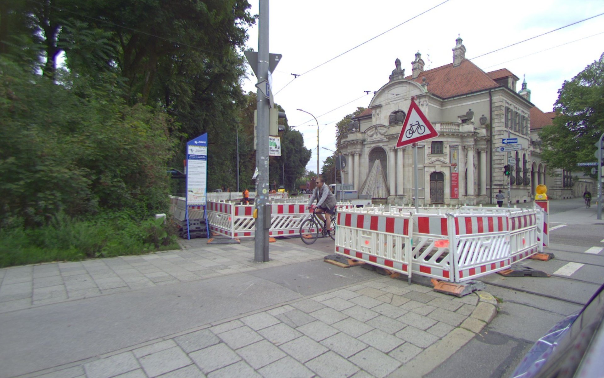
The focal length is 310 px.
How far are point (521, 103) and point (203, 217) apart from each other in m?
42.1

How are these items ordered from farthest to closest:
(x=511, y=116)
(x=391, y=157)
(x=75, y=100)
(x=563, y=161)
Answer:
1. (x=511, y=116)
2. (x=391, y=157)
3. (x=563, y=161)
4. (x=75, y=100)

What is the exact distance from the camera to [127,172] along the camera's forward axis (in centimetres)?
920

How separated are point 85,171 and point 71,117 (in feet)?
9.10

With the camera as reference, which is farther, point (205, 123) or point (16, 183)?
point (205, 123)

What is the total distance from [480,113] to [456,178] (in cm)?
911

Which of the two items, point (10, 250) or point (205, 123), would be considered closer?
point (10, 250)

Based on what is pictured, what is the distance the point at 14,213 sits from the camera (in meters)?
6.70

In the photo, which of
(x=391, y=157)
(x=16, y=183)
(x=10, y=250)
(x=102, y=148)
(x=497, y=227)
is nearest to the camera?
(x=497, y=227)

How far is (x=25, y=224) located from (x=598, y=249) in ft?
45.2

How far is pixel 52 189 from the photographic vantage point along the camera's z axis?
7025 millimetres

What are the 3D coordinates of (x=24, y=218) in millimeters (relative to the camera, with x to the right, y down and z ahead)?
(-5749, 671, 6551)

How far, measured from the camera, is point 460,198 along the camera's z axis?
1260 inches

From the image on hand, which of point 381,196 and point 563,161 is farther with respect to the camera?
point 381,196

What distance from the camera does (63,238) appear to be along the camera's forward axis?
256 inches

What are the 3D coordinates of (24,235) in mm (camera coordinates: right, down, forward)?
(-5144, 899, 5878)

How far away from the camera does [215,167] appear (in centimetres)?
4046

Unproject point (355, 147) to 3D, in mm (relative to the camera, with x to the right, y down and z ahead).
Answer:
(6808, -4241, 36804)

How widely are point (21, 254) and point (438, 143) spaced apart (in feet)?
118

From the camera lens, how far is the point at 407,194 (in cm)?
3273

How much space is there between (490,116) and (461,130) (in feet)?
17.4

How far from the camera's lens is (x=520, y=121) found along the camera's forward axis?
123 feet

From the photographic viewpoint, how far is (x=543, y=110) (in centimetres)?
5840
